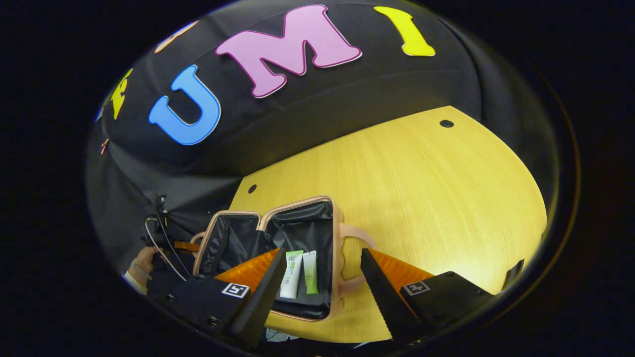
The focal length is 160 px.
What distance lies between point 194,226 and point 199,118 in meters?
0.584

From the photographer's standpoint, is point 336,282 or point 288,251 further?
point 288,251

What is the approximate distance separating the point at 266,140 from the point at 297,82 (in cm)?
28.0

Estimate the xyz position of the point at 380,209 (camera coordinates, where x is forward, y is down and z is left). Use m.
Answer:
(0.351, 0.073, -0.146)

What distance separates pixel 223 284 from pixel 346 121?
0.596 meters

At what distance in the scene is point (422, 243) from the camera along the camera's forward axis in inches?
9.76

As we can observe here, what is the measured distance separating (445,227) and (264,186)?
654mm

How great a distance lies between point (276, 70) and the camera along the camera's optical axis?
1.077ft

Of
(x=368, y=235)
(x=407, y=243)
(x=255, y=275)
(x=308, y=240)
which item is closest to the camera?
(x=255, y=275)

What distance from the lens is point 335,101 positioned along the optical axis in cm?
45.3

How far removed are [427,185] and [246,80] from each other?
598mm

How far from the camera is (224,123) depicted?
447 millimetres

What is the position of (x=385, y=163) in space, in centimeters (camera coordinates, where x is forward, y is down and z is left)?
(43.3, -6.3, -19.6)

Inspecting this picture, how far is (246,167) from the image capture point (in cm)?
68.6

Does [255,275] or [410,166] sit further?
[410,166]

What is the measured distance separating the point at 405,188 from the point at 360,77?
0.399 metres

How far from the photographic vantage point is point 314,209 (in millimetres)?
369

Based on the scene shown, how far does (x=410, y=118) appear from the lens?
504 millimetres

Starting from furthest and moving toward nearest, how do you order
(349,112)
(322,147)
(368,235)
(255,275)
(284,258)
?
1. (322,147)
2. (349,112)
3. (368,235)
4. (284,258)
5. (255,275)

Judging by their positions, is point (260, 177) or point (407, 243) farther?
point (260, 177)

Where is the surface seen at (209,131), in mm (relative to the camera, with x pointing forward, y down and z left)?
(454, -216, 407)

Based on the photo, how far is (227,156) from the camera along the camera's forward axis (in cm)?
59.7

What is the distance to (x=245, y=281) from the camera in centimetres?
7.8
